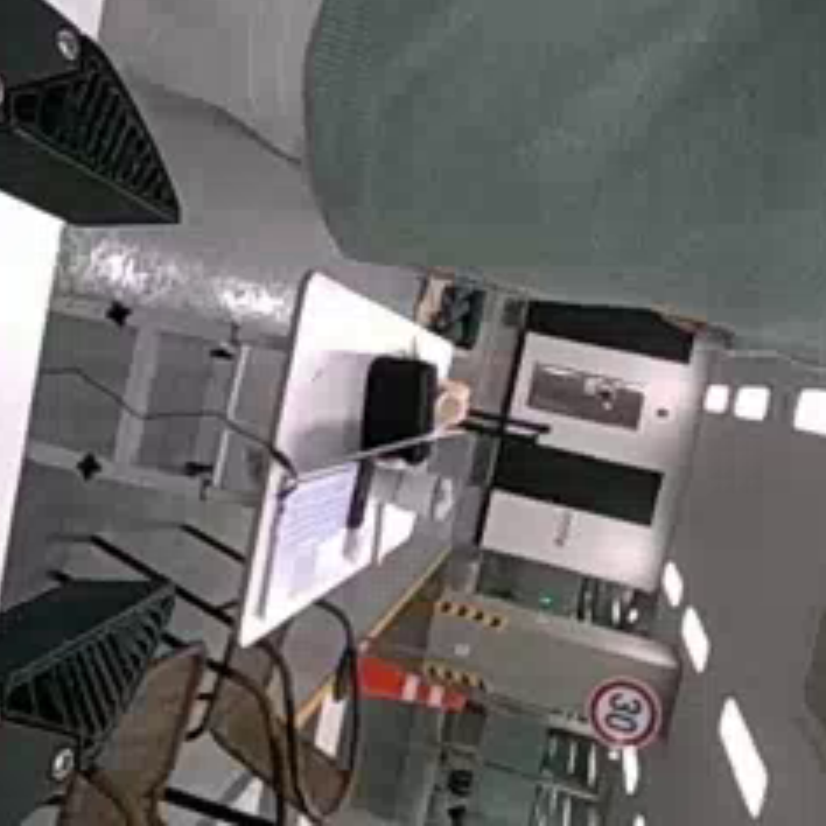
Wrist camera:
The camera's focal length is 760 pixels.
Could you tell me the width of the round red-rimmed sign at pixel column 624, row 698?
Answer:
43.3 centimeters
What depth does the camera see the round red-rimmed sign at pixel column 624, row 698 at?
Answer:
468.5 centimeters
